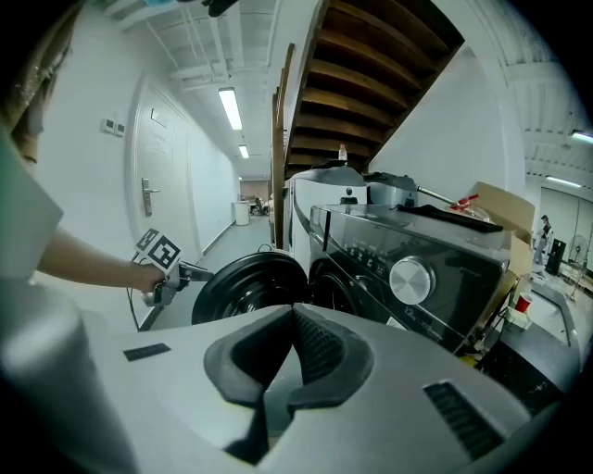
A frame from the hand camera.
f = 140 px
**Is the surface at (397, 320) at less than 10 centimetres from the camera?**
No.

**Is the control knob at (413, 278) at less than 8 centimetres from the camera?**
No.

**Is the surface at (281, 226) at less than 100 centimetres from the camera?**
No.

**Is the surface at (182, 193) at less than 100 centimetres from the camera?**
No.

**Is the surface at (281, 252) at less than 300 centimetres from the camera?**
Yes.

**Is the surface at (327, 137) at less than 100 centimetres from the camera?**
No.

